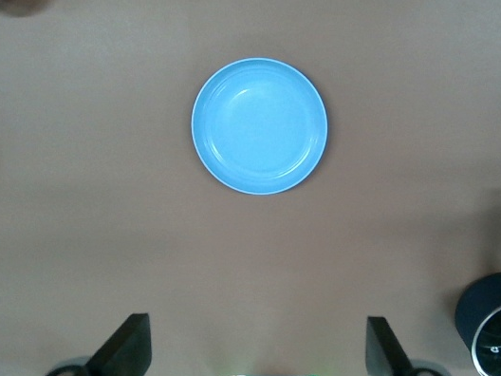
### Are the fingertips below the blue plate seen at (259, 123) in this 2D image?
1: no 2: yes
2

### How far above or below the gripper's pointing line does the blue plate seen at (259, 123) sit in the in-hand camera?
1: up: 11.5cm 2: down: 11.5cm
1

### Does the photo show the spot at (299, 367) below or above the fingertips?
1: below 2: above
1

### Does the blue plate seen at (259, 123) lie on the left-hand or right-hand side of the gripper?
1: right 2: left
2

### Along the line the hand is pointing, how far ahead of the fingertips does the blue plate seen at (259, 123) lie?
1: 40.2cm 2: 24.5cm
1

